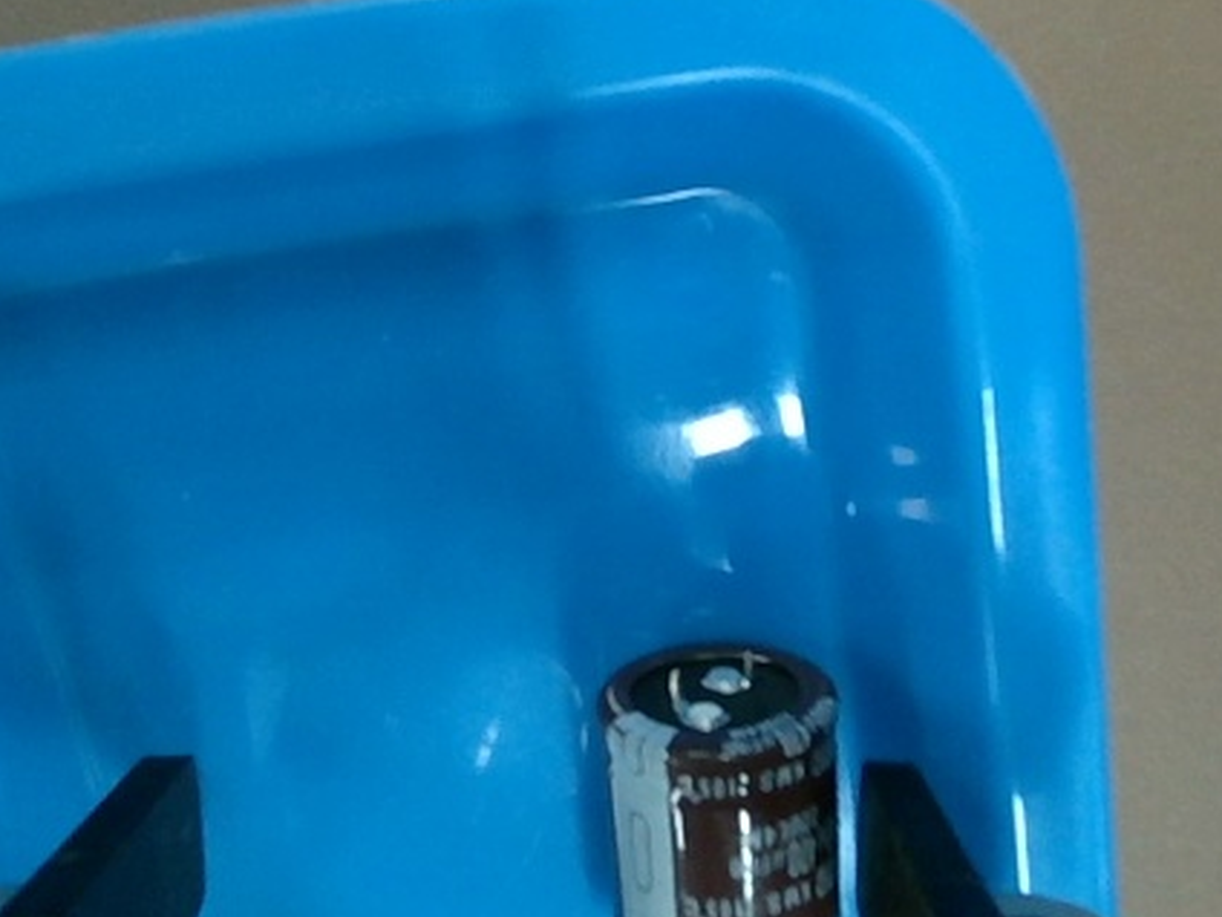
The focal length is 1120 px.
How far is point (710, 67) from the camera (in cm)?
11.1
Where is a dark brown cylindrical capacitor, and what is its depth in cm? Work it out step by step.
Position in the image: (716, 731)
Endpoints: (622, 864), (838, 858)
Span in pixels = sqrt((838 - 622)^2 + (864 - 858)^2) = 216 px
Physical span: about 2.6 cm
Depth = focal length * physical span / span in pixels = 1120 * 2.6 / 216 = 13.5 cm
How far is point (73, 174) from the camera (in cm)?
10.9
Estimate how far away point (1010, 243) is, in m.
0.116
